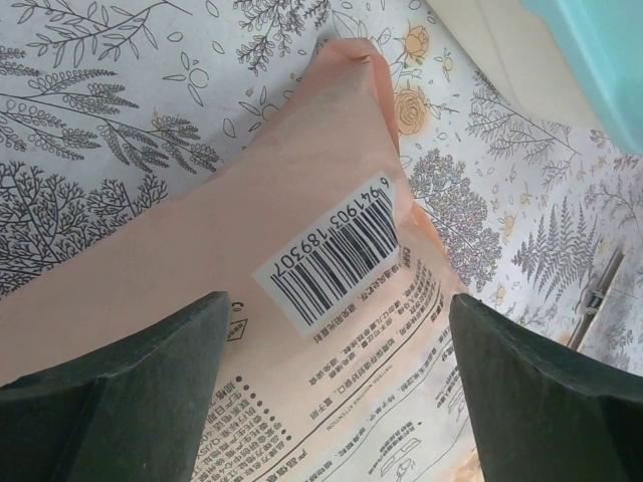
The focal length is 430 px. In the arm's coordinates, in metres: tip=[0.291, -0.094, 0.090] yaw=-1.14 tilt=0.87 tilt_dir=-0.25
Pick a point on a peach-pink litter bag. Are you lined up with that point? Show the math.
Peach-pink litter bag: at (301, 233)
Going straight down, the gripper lands at: (315, 287)
Gap right in the picture: about -0.001 m
Gap up in the picture: about 0.019 m
Picture right, in the arm's axes = (cos(yaw), sin(yaw)) = (cos(-1.14), sin(-1.14)) = (0.418, -0.909)
Picture up, in the arm's axes = (-sin(yaw), cos(yaw)) = (0.909, 0.418)
Move = gap right * picture right + gap up * picture up = -0.001 * (0.418, -0.909) + 0.019 * (0.909, 0.418) = (0.017, 0.009) m
New position = tip + move = (0.291, -0.094) + (0.017, 0.009) = (0.308, -0.085) m
Length of the move = sqrt(0.017^2 + 0.009^2) = 0.019 m
Lined up (within 0.02 m)? 0.019 < 0.02, so yes
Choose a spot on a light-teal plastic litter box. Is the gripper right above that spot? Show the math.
Light-teal plastic litter box: at (612, 65)
Going straight down, the gripper lands at: (315, 287)
Gap right in the picture: about 0.146 m
Gap up in the picture: about 0.089 m
Picture right, in the arm's axes = (cos(yaw), sin(yaw)) = (cos(-1.14), sin(-1.14)) = (0.418, -0.909)
Picture up, in the arm's axes = (-sin(yaw), cos(yaw)) = (0.909, 0.418)
Move = gap right * picture right + gap up * picture up = 0.146 * (0.418, -0.909) + 0.089 * (0.909, 0.418) = (0.142, -0.096) m
New position = tip + move = (0.291, -0.094) + (0.142, -0.096) = (0.433, -0.190) m
Length of the move = sqrt(0.142^2 + (-0.096)^2) = 0.171 m
Lined up (within 0.02 m)? 0.171 >= 0.02, so no
